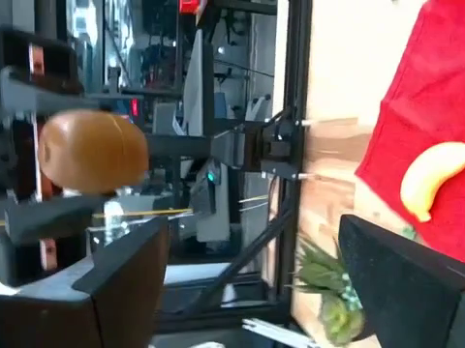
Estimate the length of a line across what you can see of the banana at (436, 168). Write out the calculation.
True span ≈ 8.4 cm
Endpoints: (408, 209), (456, 142)
Apparent span = √((456 − 408)² + (209 − 142)²) = 82 px
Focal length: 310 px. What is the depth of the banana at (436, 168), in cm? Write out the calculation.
Depth = focal length × true span ÷ apparent span = 310 × 8.4 ÷ 82 = 31.8 cm
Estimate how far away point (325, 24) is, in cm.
55.8
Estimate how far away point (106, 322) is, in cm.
6.3
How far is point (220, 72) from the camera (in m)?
3.621
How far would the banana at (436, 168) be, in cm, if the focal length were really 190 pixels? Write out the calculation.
Depth = focal length × true span ÷ apparent span = 190 × 8.4 ÷ 82 = 19.5 cm
